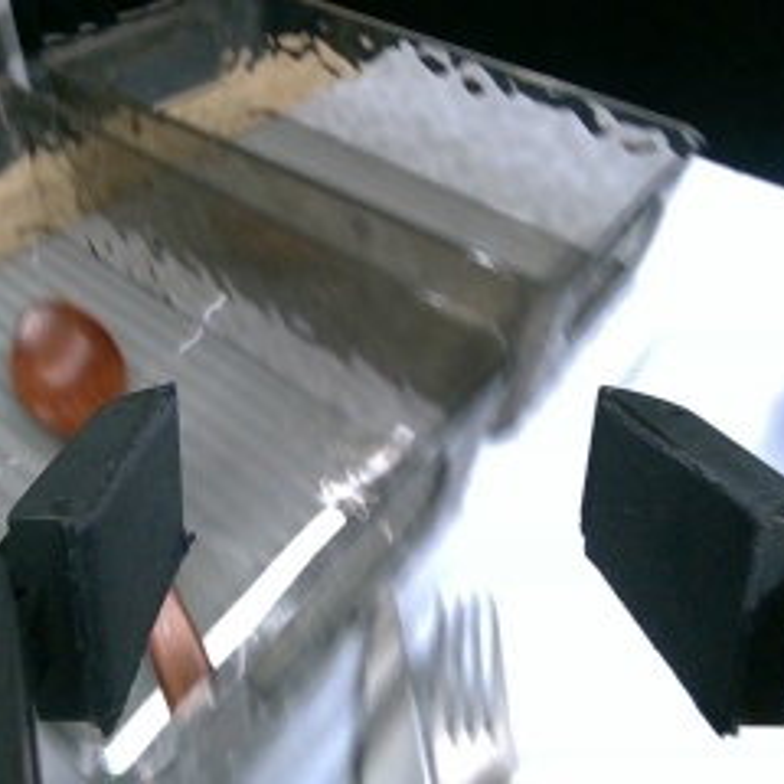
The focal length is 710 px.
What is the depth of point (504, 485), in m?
0.268
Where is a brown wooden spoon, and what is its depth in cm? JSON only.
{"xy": [66, 354], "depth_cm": 26.6}
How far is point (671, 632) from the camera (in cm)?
8.2
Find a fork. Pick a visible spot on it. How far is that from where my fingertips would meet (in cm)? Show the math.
Where the fingertips would meet: pixel (383, 439), depth ~ 11.4 cm
Fork: pixel (468, 720), depth ~ 21.0 cm
Forward = object depth - fingertip depth = 21.0 - 11.4 = 9.6 cm
Right of the fingertips ~ 3.3 cm
Down from the fingertips ~ 9.0 cm
Distance = sqrt(forward**2 + right**2 + down**2) = sqrt(9.6**2 + 3.3**2 + 9.0**2) = 13.6 cm
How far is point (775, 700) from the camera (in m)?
0.072
